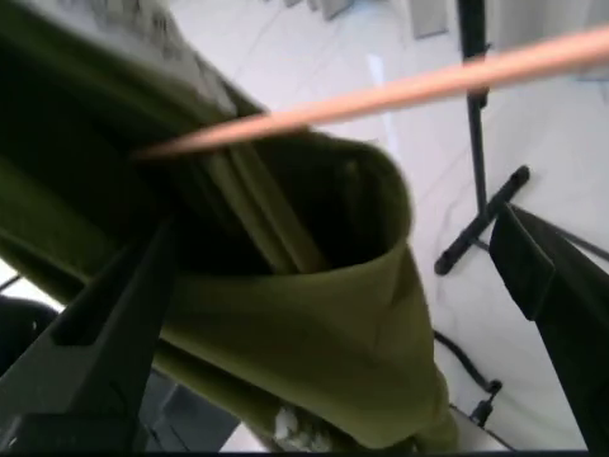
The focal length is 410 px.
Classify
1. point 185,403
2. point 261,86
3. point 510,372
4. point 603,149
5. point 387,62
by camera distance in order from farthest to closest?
point 261,86 > point 387,62 > point 603,149 > point 510,372 > point 185,403

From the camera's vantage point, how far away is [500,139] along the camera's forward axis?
1296mm

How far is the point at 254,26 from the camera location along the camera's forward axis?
85.38 inches

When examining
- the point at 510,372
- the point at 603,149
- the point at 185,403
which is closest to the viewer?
the point at 185,403

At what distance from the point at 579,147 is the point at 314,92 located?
3.291ft

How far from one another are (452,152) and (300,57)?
0.920m

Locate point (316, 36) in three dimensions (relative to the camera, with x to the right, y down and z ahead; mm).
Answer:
(55, -900, 1913)

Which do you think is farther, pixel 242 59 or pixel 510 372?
pixel 242 59

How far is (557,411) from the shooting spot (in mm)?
901

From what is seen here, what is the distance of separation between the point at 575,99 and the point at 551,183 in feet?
1.031

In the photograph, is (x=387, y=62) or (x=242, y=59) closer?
(x=387, y=62)

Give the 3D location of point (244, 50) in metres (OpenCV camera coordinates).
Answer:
(-0.309, -0.913, 2.098)

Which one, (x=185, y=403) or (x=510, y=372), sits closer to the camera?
(x=185, y=403)

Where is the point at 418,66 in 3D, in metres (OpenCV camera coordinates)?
(0.438, -0.625, 1.574)

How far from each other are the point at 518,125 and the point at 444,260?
0.534m

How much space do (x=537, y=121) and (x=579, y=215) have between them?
352 mm

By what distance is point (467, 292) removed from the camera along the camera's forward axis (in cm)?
110.1

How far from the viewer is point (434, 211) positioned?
1.257 meters

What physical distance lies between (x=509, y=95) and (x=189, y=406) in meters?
1.364

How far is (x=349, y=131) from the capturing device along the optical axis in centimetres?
153.8

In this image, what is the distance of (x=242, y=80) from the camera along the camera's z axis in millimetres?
1970

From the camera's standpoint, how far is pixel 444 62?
1.528 m

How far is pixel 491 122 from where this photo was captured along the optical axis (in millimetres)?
1336
